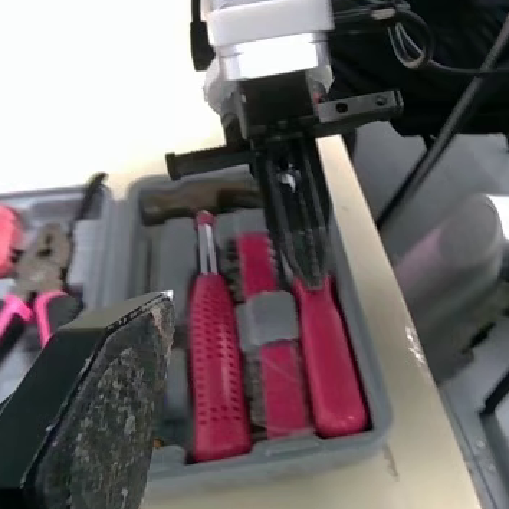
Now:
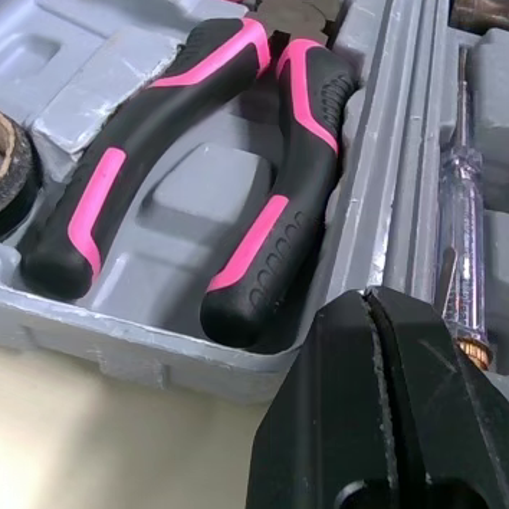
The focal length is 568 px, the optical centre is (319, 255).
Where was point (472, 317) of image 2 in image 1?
hidden
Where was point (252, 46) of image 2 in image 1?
[14, 314]
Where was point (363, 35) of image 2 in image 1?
[82, 270]
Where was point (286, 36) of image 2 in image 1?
[36, 294]
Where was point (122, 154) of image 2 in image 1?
out of view
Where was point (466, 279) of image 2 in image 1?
hidden
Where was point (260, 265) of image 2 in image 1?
hidden
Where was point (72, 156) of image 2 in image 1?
out of view
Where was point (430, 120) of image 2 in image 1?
hidden
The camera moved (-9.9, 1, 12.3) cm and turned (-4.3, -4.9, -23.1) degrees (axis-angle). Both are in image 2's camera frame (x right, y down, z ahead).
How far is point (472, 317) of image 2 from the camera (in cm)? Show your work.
In image 1: hidden, so can't triangulate
Depth by eye ≈ 11.3 cm
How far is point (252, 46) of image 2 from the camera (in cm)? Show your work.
In image 1: (14, 314)
Lens distortion: small
With the camera's turn undone = (14, 314) rotated by (4.3, 4.9, 23.1) degrees = (82, 161)
Disparity in x = 82 - 252 = -170 px
Pixels from centre = 82 - 319 = -237 px
Depth = (focal length × move right - pixels from centre × move ahead) / disparity = (568 × (-9.9) - (-237) × 12.3) / (-170) = (-5623.2 - (-2915.1)) / (-170) = -2708.1 / (-170) = 15.9 cm
